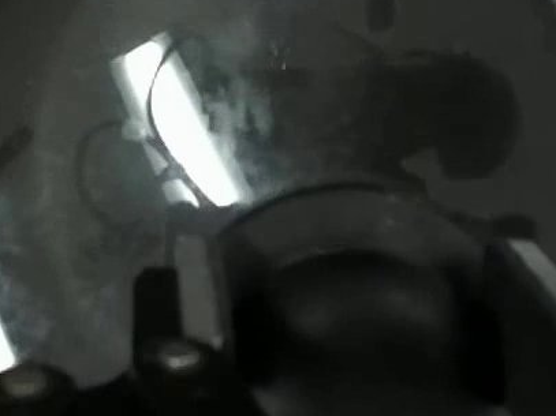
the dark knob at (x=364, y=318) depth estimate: 16cm
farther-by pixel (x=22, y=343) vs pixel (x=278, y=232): 5cm
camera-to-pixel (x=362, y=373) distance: 16cm
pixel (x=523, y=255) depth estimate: 16cm
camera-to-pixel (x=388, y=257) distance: 16cm
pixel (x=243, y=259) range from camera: 17cm
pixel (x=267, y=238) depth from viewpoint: 17cm
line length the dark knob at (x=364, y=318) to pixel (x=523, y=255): 3cm
